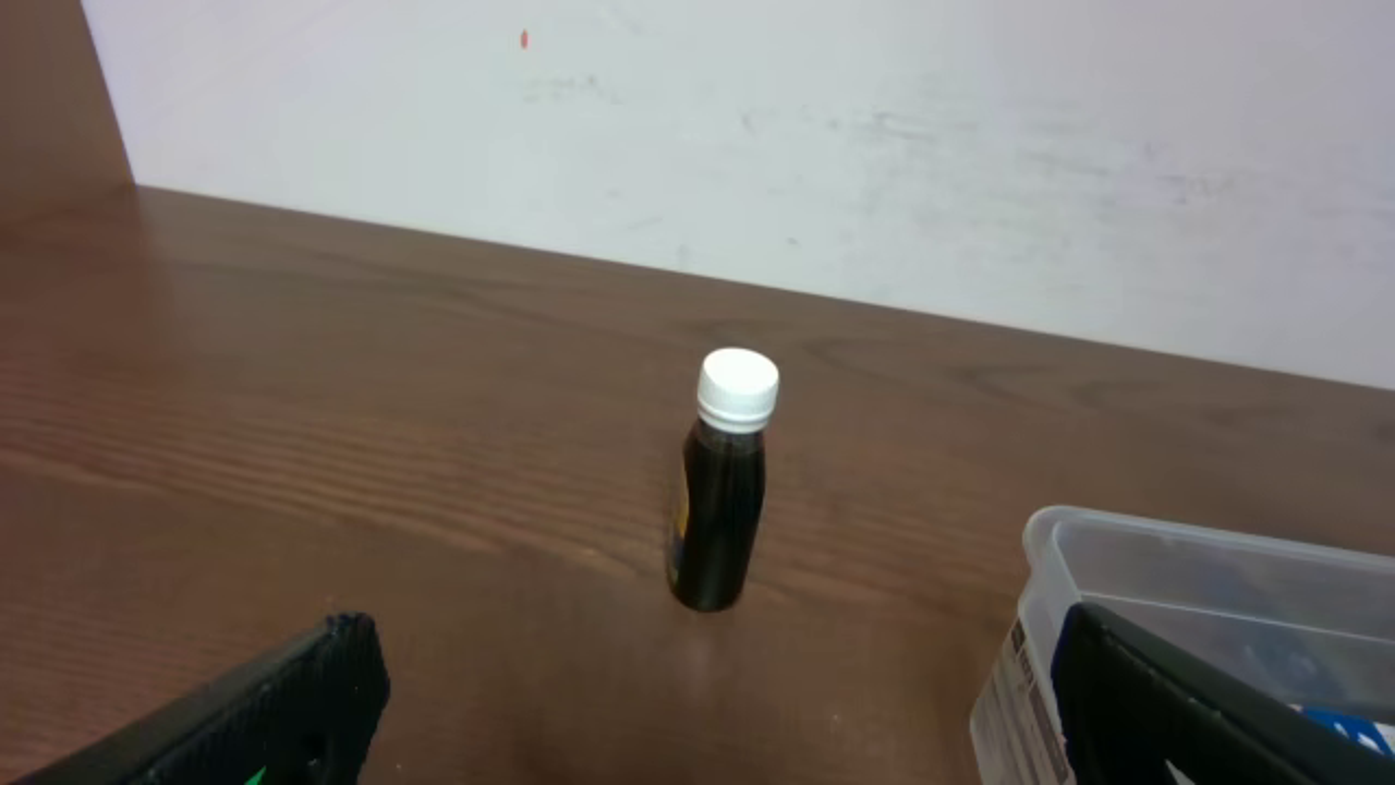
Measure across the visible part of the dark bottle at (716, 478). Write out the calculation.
Actual span: about 3.2 cm
Endpoints: (684, 474), (764, 485)
Span in pixels = sqrt((764 - 684)^2 + (485 - 474)^2) = 81 px
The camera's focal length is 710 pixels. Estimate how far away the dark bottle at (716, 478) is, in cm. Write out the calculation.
Depth = focal length * actual span / span in pixels = 710 * 3.2 / 81 = 28.0 cm
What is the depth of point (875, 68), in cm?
52.1
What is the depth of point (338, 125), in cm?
58.7
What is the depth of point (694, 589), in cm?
30.4
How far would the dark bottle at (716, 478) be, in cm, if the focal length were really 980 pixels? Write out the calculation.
Depth = focal length * actual span / span in pixels = 980 * 3.2 / 81 = 38.7 cm
